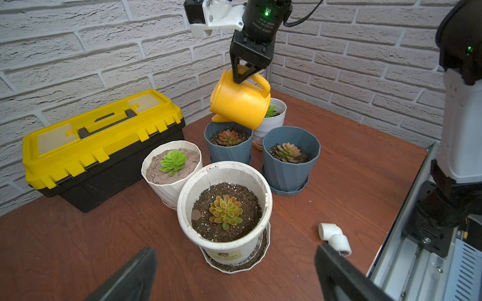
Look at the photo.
the small white pot at 168,191 lateral position vs fingertips = 14.9 cm left
lens-to-small white pot at 168,191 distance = 36.7 cm
